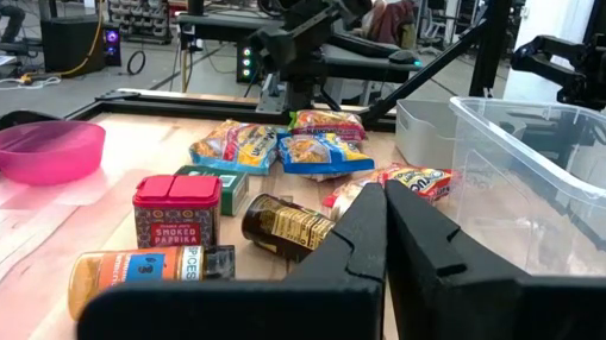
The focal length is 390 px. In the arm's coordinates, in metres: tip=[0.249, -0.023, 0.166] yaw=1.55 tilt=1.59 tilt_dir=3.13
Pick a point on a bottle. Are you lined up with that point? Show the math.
Bottle: pixel (176, 263)
Going straight down, the gripper lands: below the picture
Gap right in the picture ≈ -0.121 m
Gap up in the picture ≈ 0.140 m
Picture right, in the arm's axes = (cos(yaw), sin(yaw)) = (cos(1.55), sin(1.55)) = (0.021, 1.000)
Picture up, in the arm's axes = (-sin(yaw), cos(yaw)) = (-1.000, 0.021)
Move = gap right × picture right + gap up × picture up = -0.121 × (0.021, 1.000) + 0.140 × (-1.000, 0.021) = (-0.143, -0.118) m
New position = tip + move = (0.249, -0.023) + (-0.143, -0.118) = (0.106, -0.141) m
Distance to move = √((-0.143)² + (-0.118)²) = 0.185 m
Lined up (within 0.02 m)? 0.185 ≥ 0.02, so no
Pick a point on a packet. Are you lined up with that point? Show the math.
Packet: pixel (237, 149)
Going straight down, the gripper lands: below the picture
Gap right in the picture ≈ -0.139 m
Gap up in the picture ≈ 0.370 m
Picture right, in the arm's axes = (cos(yaw), sin(yaw)) = (cos(1.55), sin(1.55)) = (0.021, 1.000)
Picture up, in the arm's axes = (-sin(yaw), cos(yaw)) = (-1.000, 0.021)
Move = gap right × picture right + gap up × picture up = -0.139 × (0.021, 1.000) + 0.370 × (-1.000, 0.021) = (-0.373, -0.131) m
New position = tip + move = (0.249, -0.023) + (-0.373, -0.131) = (-0.124, -0.154) m
Distance to move = √((-0.373)² + (-0.131)²) = 0.395 m
Lined up (within 0.02 m)? 0.395 ≥ 0.02, so no
